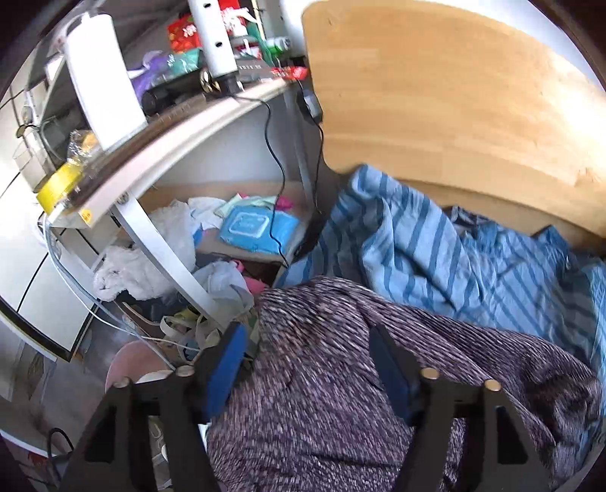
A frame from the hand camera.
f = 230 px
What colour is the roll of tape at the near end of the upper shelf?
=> The roll of tape is yellow.
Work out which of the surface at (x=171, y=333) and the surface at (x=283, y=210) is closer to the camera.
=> The surface at (x=171, y=333)
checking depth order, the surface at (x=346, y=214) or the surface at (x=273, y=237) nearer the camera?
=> The surface at (x=346, y=214)
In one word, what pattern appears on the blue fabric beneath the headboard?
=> Stripes
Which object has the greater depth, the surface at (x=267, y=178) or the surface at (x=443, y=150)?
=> The surface at (x=267, y=178)
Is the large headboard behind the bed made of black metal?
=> No, it appears to be light wood.
